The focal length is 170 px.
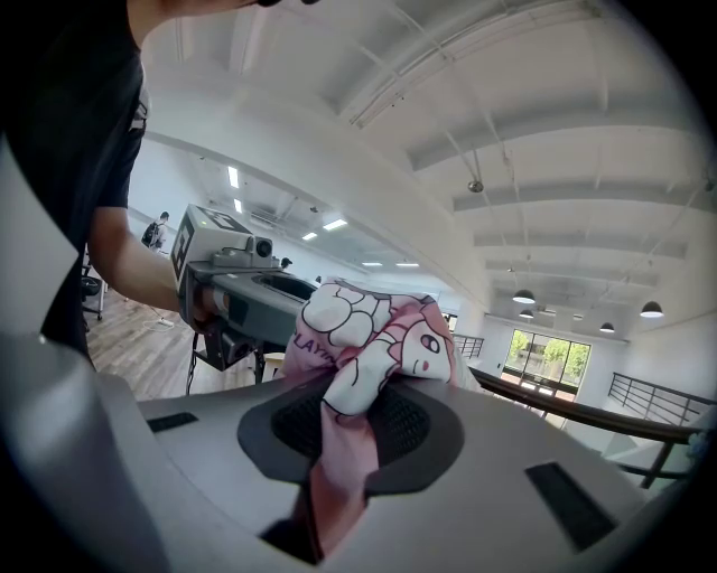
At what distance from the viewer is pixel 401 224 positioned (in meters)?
2.699

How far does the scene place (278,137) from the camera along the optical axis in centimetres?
147.0

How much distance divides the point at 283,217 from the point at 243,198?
1.654m

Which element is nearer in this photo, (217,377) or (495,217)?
(217,377)

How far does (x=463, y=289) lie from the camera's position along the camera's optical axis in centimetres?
432.5

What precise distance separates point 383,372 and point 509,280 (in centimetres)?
722.5

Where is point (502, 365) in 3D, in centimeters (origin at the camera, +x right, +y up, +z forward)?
(624.7, -344.7, 553.3)

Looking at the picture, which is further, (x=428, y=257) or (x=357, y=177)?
(x=428, y=257)

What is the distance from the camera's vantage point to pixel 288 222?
6176mm

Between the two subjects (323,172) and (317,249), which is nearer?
(323,172)

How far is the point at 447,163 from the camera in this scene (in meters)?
2.247

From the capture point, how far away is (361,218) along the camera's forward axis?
2222mm

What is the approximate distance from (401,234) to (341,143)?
1.666 meters

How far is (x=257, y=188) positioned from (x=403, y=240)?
4675mm

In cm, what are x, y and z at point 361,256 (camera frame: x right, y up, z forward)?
(15.8, 113.2, 657.7)

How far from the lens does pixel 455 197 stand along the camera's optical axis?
301.7cm

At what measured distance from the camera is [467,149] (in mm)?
1655

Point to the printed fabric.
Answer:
[375,330]
